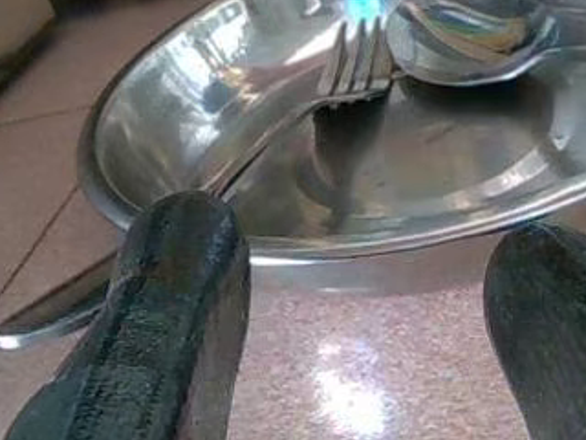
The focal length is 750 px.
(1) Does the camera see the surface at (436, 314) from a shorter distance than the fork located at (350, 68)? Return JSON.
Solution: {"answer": true}
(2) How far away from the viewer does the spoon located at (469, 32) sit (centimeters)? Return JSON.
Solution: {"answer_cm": 20.6}
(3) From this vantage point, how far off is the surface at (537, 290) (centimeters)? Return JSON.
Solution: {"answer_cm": 8.8}
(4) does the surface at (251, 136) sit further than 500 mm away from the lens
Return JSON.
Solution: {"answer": false}
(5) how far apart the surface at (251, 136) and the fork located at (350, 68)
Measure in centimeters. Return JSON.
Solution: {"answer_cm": 3.5}
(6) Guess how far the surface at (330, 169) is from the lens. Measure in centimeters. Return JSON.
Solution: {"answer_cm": 19.8}
